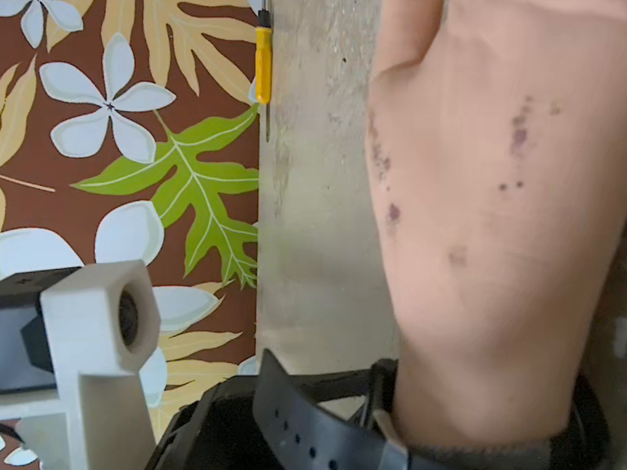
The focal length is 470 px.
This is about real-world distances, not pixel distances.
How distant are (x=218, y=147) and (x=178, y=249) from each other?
14.1cm

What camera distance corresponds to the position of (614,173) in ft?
0.279

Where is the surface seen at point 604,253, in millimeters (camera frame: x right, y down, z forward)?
(60, 3, 91)

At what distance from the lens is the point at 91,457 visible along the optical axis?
6.27 inches

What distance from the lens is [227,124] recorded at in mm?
678

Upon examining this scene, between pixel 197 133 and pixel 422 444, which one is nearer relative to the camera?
pixel 422 444

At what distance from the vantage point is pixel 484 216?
94 mm

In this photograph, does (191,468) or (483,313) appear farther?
(191,468)

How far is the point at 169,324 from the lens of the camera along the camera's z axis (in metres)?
0.677

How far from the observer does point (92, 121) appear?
2.082 feet

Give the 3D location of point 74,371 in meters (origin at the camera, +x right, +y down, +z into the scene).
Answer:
(-0.073, 0.040, 0.155)

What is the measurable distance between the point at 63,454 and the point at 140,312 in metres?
0.053

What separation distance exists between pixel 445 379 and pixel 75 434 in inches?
4.77

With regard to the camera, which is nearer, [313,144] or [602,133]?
[602,133]

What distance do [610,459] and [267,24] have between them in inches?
20.91

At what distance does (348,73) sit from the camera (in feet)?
0.988

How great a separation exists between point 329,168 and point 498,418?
250 millimetres

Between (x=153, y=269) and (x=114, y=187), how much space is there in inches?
4.28

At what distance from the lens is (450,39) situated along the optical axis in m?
0.114

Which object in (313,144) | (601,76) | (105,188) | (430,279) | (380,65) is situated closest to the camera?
(601,76)

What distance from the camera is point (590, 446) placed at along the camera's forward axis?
10.2 centimetres

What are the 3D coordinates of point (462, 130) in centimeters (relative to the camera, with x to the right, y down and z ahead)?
(3.3, -2.1, 10.3)

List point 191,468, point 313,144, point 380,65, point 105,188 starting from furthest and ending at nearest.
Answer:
1. point 105,188
2. point 313,144
3. point 191,468
4. point 380,65
